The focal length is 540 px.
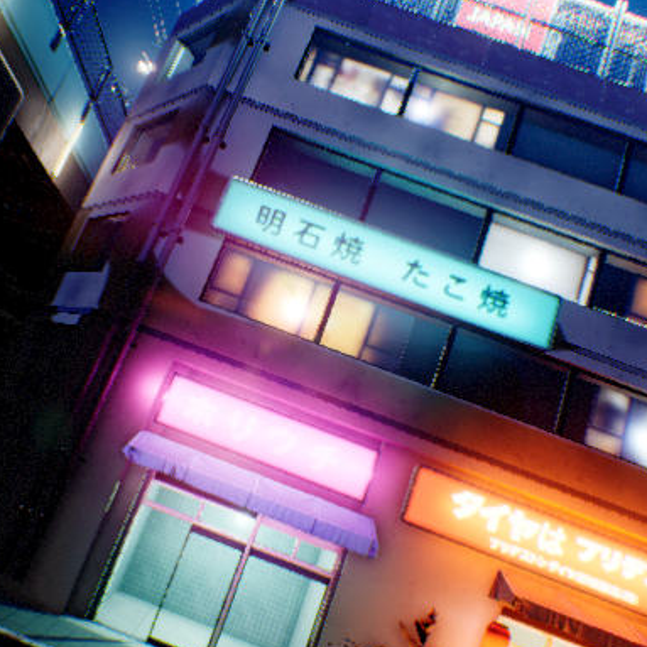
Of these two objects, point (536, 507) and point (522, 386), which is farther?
point (522, 386)

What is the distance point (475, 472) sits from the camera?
449 inches

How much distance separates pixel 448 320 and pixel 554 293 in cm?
297

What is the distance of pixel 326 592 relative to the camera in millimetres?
10662

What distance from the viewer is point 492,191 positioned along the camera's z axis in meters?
13.3

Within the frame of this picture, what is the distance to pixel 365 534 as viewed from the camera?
10.3m

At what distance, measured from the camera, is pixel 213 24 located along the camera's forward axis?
48.5ft

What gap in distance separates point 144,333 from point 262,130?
18.2 feet

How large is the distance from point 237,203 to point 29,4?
20.0 feet

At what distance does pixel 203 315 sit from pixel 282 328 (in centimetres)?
187

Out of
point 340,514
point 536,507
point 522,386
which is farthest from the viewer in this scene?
point 522,386

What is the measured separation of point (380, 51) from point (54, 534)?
13.3 metres

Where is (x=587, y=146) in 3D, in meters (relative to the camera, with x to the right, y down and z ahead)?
(6.53, -4.42, 14.89)

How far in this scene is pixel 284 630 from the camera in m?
12.9

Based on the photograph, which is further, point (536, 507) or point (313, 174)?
point (313, 174)

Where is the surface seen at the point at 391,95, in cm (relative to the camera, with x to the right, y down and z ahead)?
(161, -574, 1444)

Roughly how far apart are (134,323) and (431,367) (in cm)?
664

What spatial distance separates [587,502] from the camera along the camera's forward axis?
1158 cm

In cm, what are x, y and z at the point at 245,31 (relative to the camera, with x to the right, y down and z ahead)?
(-192, -689, 1315)

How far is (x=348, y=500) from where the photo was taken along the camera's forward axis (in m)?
11.3

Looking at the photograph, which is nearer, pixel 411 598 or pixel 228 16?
pixel 411 598

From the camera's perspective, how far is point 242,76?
12807 mm

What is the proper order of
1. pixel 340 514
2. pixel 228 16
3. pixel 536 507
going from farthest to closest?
pixel 228 16
pixel 536 507
pixel 340 514
